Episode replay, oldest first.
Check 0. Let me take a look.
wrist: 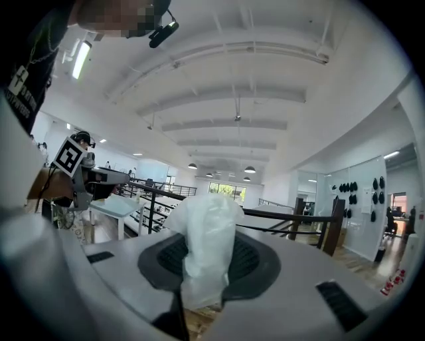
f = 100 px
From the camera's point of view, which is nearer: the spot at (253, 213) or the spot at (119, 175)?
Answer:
the spot at (119, 175)
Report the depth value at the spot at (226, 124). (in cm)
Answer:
353 cm
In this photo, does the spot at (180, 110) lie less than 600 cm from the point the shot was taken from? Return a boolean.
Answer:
true
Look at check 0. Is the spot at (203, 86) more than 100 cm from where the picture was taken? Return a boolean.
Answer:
true
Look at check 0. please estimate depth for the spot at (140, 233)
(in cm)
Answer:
135 cm
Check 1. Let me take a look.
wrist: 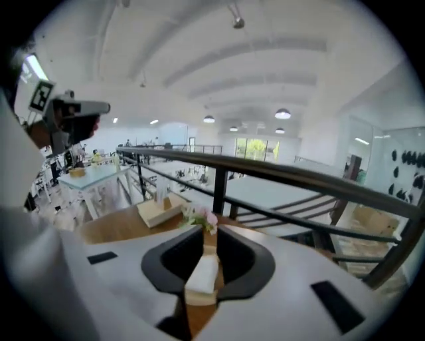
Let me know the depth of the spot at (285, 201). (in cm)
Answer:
141 cm
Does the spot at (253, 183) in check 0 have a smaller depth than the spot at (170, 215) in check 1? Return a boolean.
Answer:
false
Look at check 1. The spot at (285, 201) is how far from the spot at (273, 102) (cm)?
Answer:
461 cm
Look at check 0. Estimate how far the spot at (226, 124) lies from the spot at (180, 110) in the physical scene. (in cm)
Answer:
176 cm
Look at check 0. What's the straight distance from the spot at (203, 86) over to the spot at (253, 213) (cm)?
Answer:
292 cm
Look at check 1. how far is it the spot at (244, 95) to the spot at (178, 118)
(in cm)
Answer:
338 cm
